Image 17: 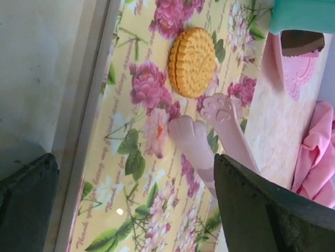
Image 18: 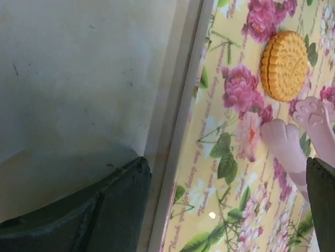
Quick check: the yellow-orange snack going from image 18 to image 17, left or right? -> left
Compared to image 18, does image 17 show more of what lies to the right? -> yes
